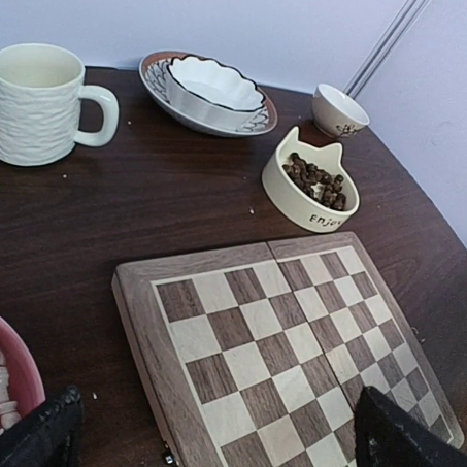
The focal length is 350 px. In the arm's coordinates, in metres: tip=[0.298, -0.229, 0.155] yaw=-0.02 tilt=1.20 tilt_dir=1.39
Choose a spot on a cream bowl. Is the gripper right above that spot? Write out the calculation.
Cream bowl: at (304, 211)
Spot straight below the gripper: (133, 450)
Error right in the picture ≈ 0.153 m
Error up in the picture ≈ 0.254 m
Picture right, in the arm's axes = (cos(yaw), sin(yaw)) = (cos(-0.02), sin(-0.02)) = (1.000, -0.020)
Picture up, in the arm's axes = (-sin(yaw), cos(yaw)) = (0.020, 1.000)
Move = error right · picture right + error up · picture up = 0.153 · (1.000, -0.020) + 0.254 · (0.020, 1.000) = (0.158, 0.251) m
Goal = tip + move = (0.298, -0.229) + (0.158, 0.251) = (0.456, 0.022) m
Length of the move = √(0.158² + 0.251²) = 0.297 m
Lined up (within 0.02 m)? 0.297 ≥ 0.02, so no
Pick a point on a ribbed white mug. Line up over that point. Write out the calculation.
Ribbed white mug: at (36, 91)
Spot straight below the gripper: (133, 450)
Error right in the picture ≈ -0.137 m
Error up in the picture ≈ 0.216 m
Picture right, in the arm's axes = (cos(yaw), sin(yaw)) = (cos(-0.02), sin(-0.02)) = (1.000, -0.020)
Picture up, in the arm's axes = (-sin(yaw), cos(yaw)) = (0.020, 1.000)
Move = error right · picture right + error up · picture up = -0.137 · (1.000, -0.020) + 0.216 · (0.020, 1.000) = (-0.133, 0.219) m
Goal = tip + move = (0.298, -0.229) + (-0.133, 0.219) = (0.165, -0.010) m
Length of the move = √((-0.133)² + 0.219²) = 0.256 m
Lined up before the move (within 0.02 m)? 0.256 ≥ 0.02, so no
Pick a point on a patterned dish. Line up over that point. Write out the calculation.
Patterned dish: at (153, 69)
Spot straight below the gripper: (133, 450)
Error right in the picture ≈ -0.059 m (as if seen from straight overhead; perspective puts the point's pixel right of the landing spot)
Error up in the picture ≈ 0.414 m
Picture right, in the arm's axes = (cos(yaw), sin(yaw)) = (cos(-0.02), sin(-0.02)) = (1.000, -0.020)
Picture up, in the arm's axes = (-sin(yaw), cos(yaw)) = (0.020, 1.000)
Move = error right · picture right + error up · picture up = -0.059 · (1.000, -0.020) + 0.414 · (0.020, 1.000) = (-0.051, 0.415) m
Goal = tip + move = (0.298, -0.229) + (-0.051, 0.415) = (0.247, 0.186) m
Length of the move = √((-0.051)² + 0.415²) = 0.418 m
Lined up before the move (within 0.02 m)? 0.418 ≥ 0.02, so no
